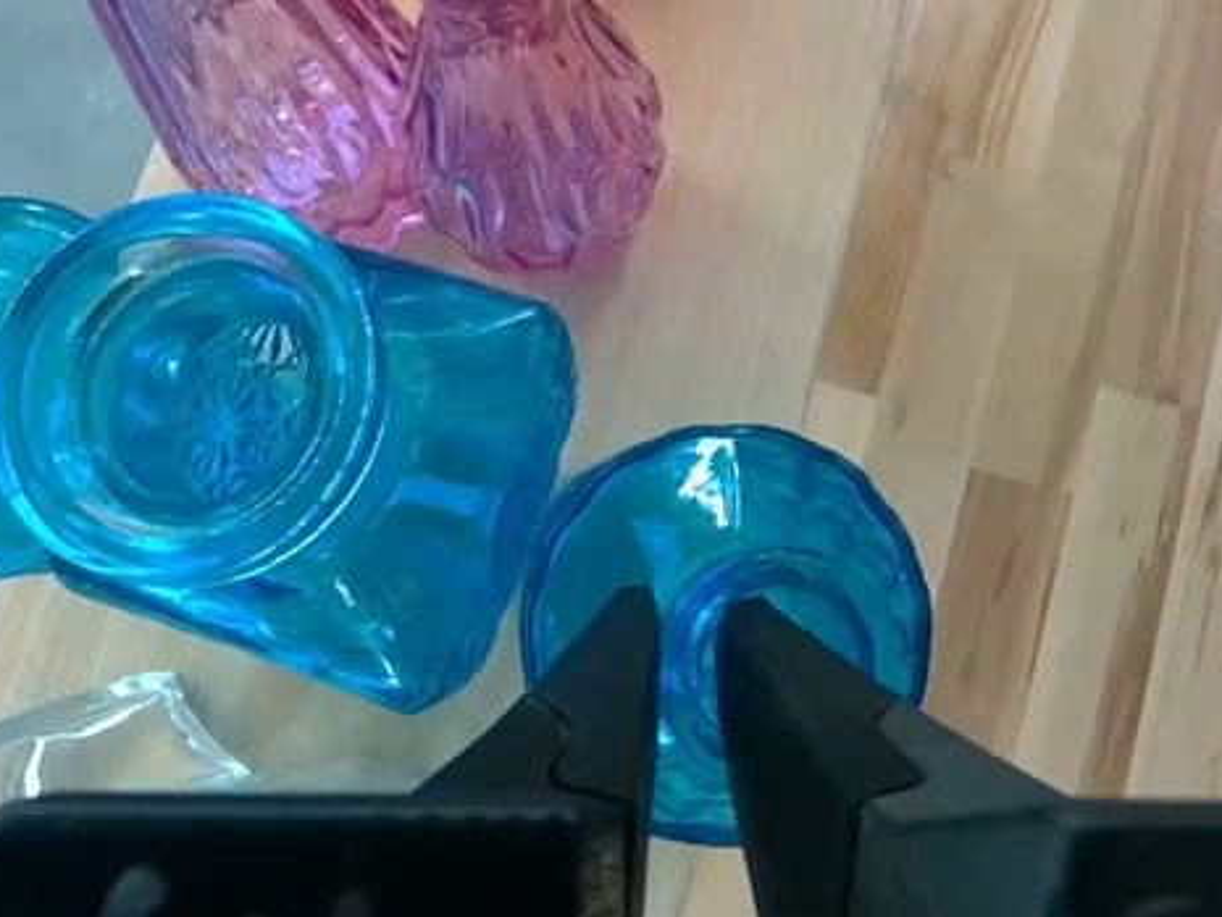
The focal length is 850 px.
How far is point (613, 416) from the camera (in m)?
0.22
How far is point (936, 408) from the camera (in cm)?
36.4
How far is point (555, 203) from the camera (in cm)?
18.3
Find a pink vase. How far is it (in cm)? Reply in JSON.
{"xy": [534, 90], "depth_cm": 16.0}
